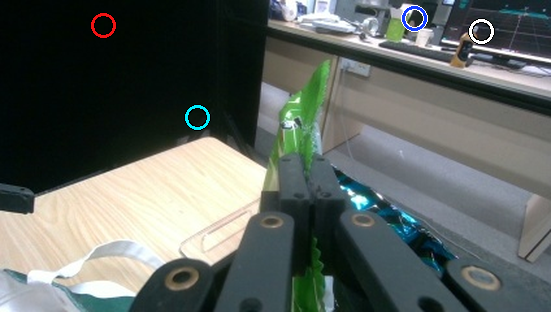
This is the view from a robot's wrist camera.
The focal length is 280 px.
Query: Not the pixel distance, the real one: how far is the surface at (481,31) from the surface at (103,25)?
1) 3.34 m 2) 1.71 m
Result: 2) 1.71 m
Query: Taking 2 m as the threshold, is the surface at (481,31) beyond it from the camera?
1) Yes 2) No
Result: 2) No
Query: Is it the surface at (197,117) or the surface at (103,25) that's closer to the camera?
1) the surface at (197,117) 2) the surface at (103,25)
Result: 2) the surface at (103,25)
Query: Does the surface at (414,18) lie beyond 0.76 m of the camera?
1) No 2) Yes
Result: 2) Yes
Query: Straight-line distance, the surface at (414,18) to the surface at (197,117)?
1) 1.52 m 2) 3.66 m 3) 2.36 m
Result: 1) 1.52 m
